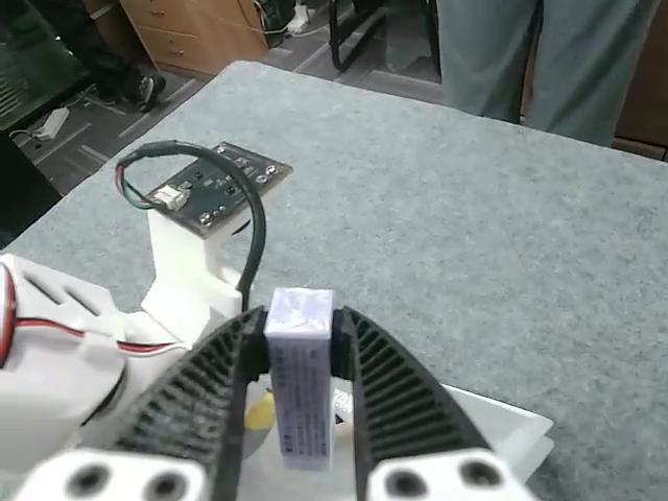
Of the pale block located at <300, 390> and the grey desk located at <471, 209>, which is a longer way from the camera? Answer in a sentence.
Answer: Given the pale block located at <300, 390> and the grey desk located at <471, 209>, the farther one from the lens is the grey desk.
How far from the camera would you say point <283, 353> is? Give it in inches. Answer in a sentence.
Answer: The camera is separated from point <283, 353> by 5.0 in.
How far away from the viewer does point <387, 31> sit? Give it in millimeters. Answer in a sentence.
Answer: Relative to the camera, point <387, 31> sits at a depth of 1885 mm.
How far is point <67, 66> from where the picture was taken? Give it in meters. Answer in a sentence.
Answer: From the lens, point <67, 66> is about 2.423 m away.
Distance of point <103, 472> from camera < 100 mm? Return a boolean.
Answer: True
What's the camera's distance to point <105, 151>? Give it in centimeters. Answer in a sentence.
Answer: Looking through the camera, point <105, 151> is about 195.5 cm away.
